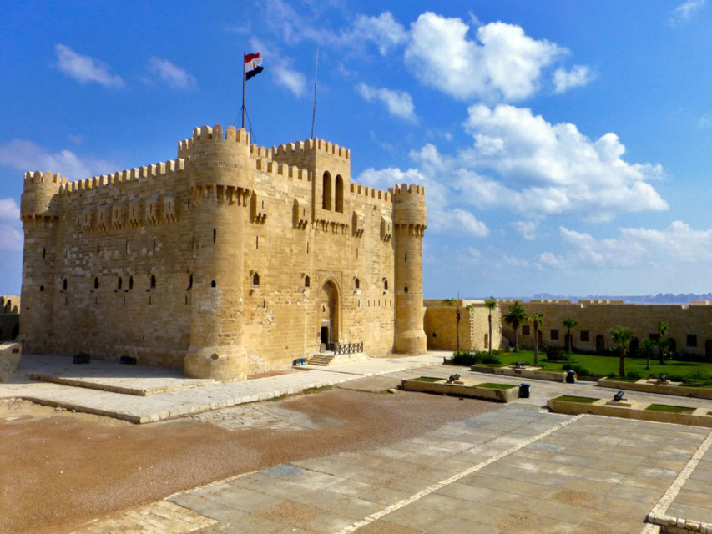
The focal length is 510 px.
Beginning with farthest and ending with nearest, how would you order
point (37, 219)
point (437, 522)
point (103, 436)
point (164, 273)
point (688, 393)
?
1. point (37, 219)
2. point (164, 273)
3. point (688, 393)
4. point (103, 436)
5. point (437, 522)

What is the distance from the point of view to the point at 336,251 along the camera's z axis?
107ft

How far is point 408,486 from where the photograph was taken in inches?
450

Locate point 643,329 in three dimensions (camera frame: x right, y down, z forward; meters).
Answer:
(24.01, 5.18, 41.85)

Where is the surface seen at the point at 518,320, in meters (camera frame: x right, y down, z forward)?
(12.47, 4.12, 38.58)

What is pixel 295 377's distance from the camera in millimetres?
25531

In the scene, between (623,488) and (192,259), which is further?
(192,259)

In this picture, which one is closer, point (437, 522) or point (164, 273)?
point (437, 522)

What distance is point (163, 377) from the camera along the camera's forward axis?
23707 mm

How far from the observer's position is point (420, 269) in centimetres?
3856

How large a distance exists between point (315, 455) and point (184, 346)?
14.1 m

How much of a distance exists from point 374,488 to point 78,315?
86.2ft

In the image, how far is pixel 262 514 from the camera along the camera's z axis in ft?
32.5

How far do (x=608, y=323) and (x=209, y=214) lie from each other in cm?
3557

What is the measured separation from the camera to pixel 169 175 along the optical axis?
27.2m

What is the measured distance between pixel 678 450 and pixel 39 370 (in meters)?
27.1

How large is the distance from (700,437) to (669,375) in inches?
479

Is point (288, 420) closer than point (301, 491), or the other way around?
point (301, 491)

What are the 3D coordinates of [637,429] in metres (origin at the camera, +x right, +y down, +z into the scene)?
(9.36, 5.40, 16.70)

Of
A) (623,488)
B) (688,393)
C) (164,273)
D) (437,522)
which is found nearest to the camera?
(437,522)

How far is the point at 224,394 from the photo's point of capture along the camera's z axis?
20.8 metres

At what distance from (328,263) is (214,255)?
9.18 meters

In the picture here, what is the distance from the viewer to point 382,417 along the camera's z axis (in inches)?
724
